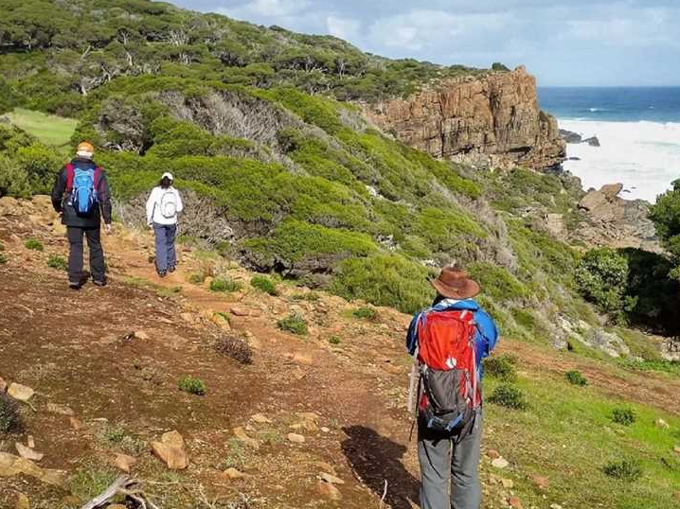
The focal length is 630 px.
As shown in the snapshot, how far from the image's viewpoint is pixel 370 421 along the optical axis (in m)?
6.93

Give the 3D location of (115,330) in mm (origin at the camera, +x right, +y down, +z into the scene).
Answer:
(-2687, 910, 7456)

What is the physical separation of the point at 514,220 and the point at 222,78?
29.2 metres

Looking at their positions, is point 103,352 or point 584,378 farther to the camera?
point 584,378

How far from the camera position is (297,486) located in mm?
5025

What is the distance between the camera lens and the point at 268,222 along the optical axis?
16.8 meters

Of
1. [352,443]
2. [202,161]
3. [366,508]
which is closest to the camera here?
[366,508]

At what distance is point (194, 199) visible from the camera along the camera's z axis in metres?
16.5

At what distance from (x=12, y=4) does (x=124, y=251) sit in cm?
6923

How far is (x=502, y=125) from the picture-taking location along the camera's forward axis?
74.6 metres

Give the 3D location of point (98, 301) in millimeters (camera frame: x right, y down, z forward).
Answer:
(-3300, 639, 8505)

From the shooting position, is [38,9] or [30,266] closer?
[30,266]

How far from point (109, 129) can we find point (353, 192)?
8688 mm

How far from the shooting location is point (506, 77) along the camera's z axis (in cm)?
7522

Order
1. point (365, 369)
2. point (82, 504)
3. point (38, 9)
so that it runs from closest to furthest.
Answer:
point (82, 504) → point (365, 369) → point (38, 9)

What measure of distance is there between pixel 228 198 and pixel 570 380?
9.92 meters

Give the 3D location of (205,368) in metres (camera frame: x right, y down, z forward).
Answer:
(-1.53, 1.29, 7.10)

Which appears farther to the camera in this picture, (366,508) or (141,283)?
(141,283)

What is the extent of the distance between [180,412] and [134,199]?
11.9 metres

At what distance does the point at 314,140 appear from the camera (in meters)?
23.7

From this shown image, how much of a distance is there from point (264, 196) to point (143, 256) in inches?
217

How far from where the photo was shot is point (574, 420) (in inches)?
336

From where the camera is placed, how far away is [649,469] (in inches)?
288
